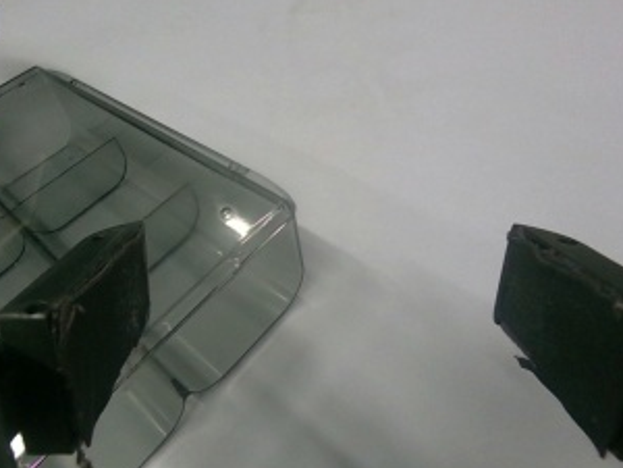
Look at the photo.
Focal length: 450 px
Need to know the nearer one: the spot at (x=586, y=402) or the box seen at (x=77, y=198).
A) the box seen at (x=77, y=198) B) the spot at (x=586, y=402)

B

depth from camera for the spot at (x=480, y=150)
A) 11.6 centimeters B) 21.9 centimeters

B

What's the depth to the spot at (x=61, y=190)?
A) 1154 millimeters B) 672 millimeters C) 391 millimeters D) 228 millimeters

D

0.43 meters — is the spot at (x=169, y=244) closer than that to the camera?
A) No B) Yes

B

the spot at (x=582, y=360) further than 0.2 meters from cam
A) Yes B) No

B

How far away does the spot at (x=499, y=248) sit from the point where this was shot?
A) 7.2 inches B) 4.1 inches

A

